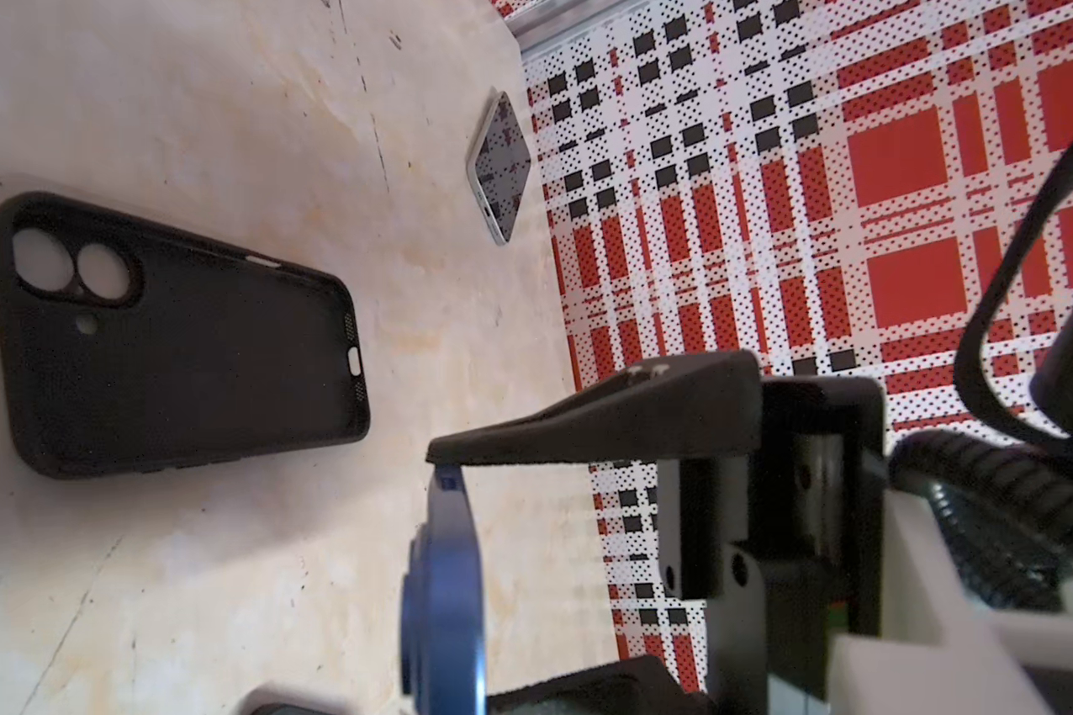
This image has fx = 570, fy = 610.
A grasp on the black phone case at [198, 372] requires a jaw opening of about 7.7 cm.
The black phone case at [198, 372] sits 20.1 cm from the camera.
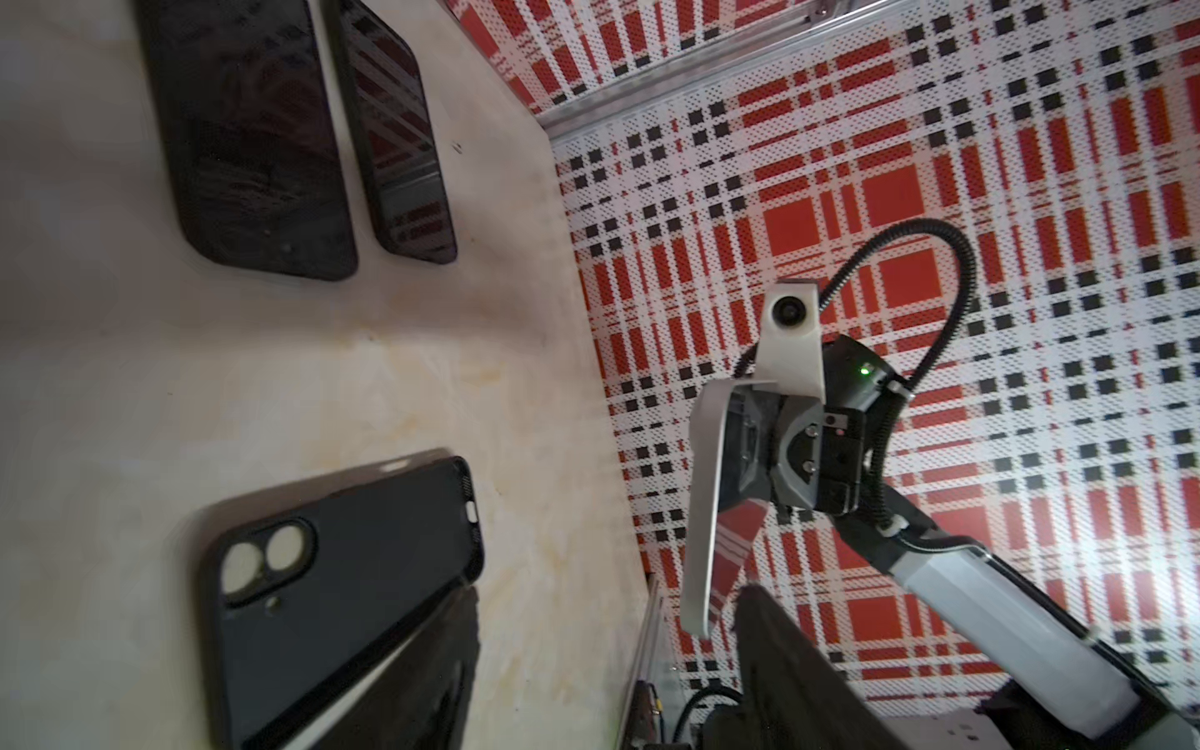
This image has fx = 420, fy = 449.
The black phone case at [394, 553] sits 21.6 cm from the camera.
